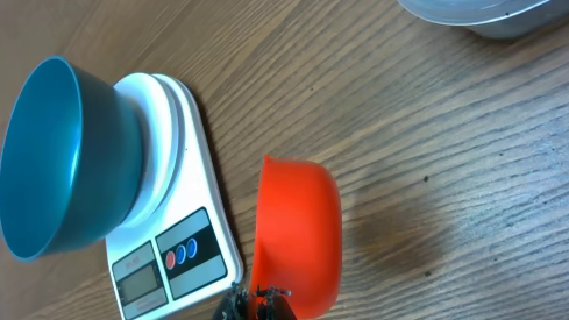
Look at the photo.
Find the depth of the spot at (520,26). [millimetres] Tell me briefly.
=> 181 mm, roughly.
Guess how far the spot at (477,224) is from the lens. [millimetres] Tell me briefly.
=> That's 195 mm.
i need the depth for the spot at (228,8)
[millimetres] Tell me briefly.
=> Somewhere near 341 mm.
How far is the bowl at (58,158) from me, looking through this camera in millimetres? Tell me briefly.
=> The bowl at (58,158) sits about 371 mm away.
